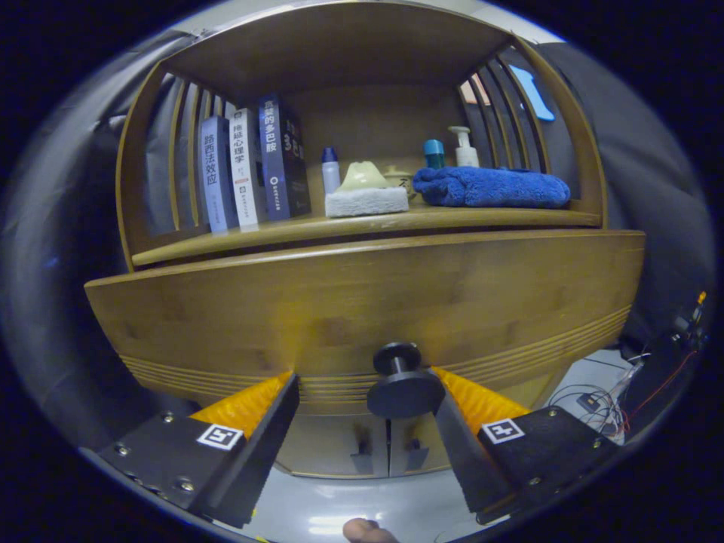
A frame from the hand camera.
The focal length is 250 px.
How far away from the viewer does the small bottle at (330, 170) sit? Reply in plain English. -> That's 39.3 centimeters.
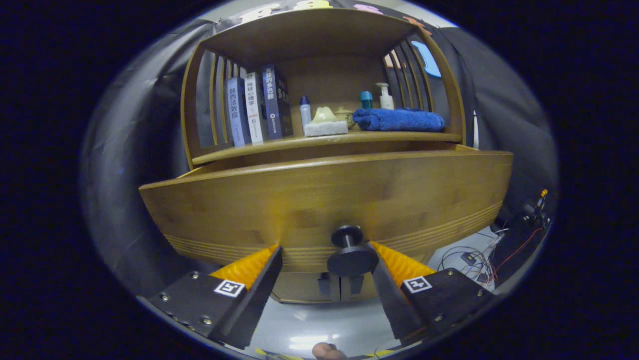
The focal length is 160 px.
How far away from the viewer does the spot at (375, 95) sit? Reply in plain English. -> That's 49.2 centimeters.
